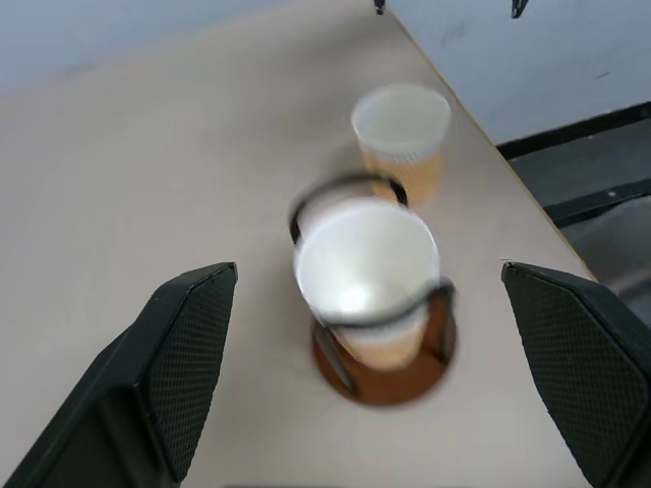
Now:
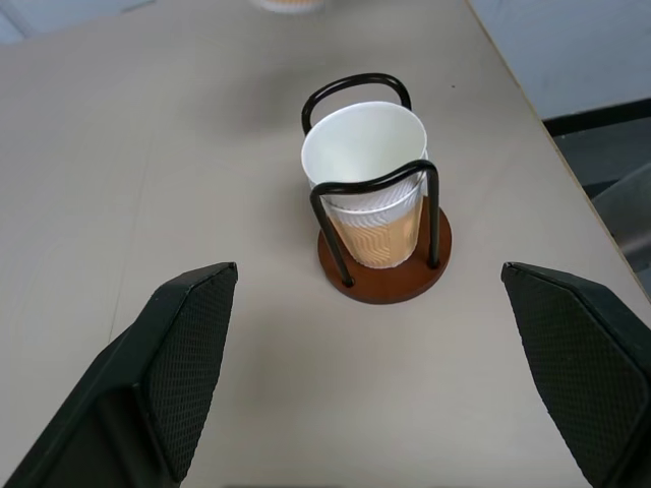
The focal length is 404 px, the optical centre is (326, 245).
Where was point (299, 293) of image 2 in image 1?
[300, 401]
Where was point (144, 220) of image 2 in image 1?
[112, 323]
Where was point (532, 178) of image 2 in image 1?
[524, 247]
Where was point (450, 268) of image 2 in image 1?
[457, 357]
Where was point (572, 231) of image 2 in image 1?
hidden
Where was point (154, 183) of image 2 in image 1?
[118, 278]
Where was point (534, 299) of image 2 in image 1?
on the gripper
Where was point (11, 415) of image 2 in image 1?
out of view
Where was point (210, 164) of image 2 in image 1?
[180, 251]
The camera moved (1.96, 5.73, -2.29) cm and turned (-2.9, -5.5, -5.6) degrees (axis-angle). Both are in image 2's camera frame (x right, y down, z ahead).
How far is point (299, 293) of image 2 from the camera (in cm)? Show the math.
In image 1: (300, 401)
Lens distortion: small
Corrected for the turn = (300, 401) rotated by (2.9, 5.5, 5.6) degrees = (325, 376)
Disparity in y = 376 - 293 = 83 px
Pixels from centre = 376 - 245 = 131 px
Depth = (focal length * move down - pixels from centre * move ahead) / disparity = (404 * 5.73 - 131 * (-2.29)) / 83 = (2314.92 - (-299.99)) / 83 = 2614.91 / 83 = 31.5 cm
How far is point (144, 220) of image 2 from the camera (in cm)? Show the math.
In image 1: (112, 323)
Lens distortion: small
Corrected for the turn = (112, 323) rotated by (2.9, 5.5, 5.6) degrees = (155, 281)
Disparity in y = 281 - 220 = 61 px
Pixels from centre = 281 - 245 = 36 px
Depth = (focal length * move down - pixels from centre * move ahead) / disparity = (404 * 5.73 - 36 * (-2.29)) / 61 = (2314.92 - (-82.44)) / 61 = 2397.36 / 61 = 39.3 cm
